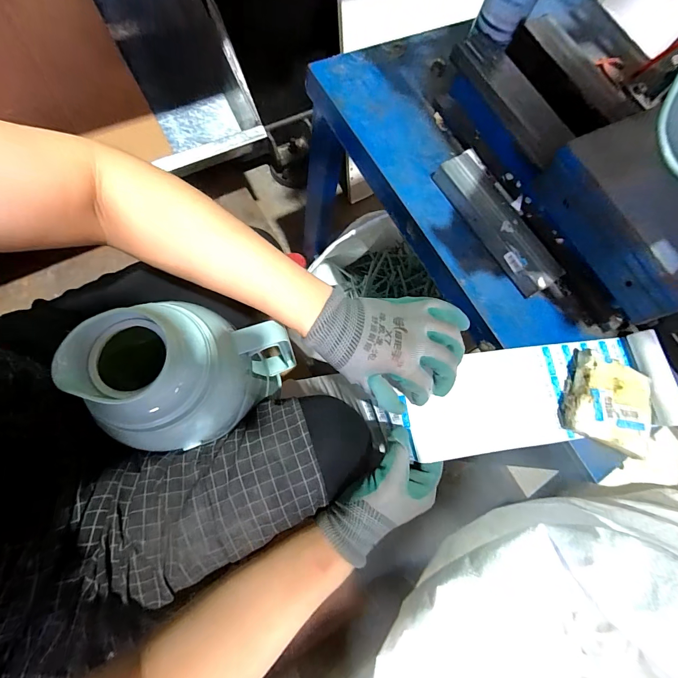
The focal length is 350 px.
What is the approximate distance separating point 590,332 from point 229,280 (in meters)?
0.438

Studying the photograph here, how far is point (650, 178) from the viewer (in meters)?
0.373

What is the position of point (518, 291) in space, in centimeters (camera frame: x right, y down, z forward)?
(22.6, -6.0, 43.6)

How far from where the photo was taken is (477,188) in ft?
1.452

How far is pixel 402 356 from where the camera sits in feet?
1.013

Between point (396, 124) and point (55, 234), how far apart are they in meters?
0.438

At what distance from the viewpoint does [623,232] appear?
14.01 inches

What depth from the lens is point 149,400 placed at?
0.267m

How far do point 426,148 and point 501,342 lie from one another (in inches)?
11.30

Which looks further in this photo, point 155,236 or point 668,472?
point 668,472

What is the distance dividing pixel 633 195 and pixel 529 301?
14.2cm

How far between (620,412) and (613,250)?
0.176 metres

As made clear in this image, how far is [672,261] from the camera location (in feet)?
1.108

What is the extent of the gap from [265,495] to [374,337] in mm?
198

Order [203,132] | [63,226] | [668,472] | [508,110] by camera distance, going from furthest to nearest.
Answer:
1. [203,132]
2. [668,472]
3. [508,110]
4. [63,226]

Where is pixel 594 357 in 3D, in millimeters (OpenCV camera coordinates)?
(295, 21, 399)

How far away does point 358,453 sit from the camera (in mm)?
393

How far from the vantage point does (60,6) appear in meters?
0.757

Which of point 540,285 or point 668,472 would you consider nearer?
point 540,285

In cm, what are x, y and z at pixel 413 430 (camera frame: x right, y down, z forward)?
(8.0, 9.9, 37.5)

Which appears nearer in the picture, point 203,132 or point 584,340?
point 584,340

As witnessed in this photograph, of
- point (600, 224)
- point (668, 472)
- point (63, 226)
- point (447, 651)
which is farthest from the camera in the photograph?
point (668, 472)

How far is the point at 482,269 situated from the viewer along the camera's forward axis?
440mm
